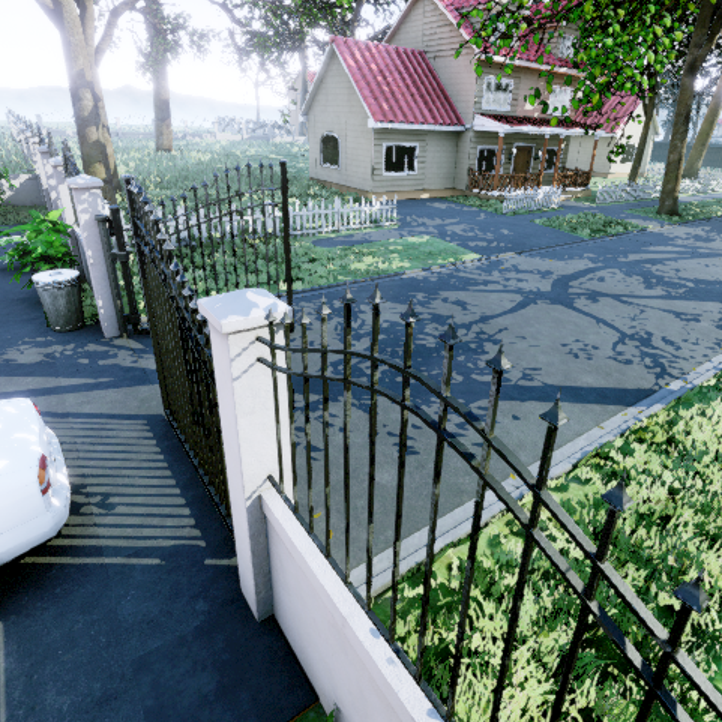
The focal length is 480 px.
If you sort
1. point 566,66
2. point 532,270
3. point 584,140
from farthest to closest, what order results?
point 584,140, point 566,66, point 532,270

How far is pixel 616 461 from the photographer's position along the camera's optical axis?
544cm

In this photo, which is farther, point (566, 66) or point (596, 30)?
point (566, 66)

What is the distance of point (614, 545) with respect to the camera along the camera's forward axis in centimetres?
457

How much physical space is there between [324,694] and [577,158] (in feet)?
141

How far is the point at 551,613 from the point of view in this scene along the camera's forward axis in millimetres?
3990

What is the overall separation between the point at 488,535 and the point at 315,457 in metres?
2.12

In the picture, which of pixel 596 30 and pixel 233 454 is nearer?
pixel 233 454

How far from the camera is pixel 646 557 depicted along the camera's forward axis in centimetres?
434

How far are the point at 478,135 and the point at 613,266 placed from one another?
12.0 metres

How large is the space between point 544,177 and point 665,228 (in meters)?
8.78

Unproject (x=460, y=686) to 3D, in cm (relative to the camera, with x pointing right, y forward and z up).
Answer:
(70, 341, -221)

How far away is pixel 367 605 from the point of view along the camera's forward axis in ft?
8.22

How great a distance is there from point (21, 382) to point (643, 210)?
24999mm

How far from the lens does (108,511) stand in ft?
16.6

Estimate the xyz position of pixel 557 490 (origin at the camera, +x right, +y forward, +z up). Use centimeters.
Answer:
(220, 525, -141)

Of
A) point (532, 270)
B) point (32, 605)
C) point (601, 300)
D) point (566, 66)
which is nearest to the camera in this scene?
point (32, 605)

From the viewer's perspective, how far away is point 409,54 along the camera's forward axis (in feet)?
72.6

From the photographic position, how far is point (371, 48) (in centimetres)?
2107

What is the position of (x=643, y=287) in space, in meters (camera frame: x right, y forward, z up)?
(7.25, 11.56, 1.90)

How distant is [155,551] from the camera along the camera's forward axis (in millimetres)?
4596

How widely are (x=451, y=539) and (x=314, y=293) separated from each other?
7.27 meters

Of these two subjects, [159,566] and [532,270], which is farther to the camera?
[532,270]
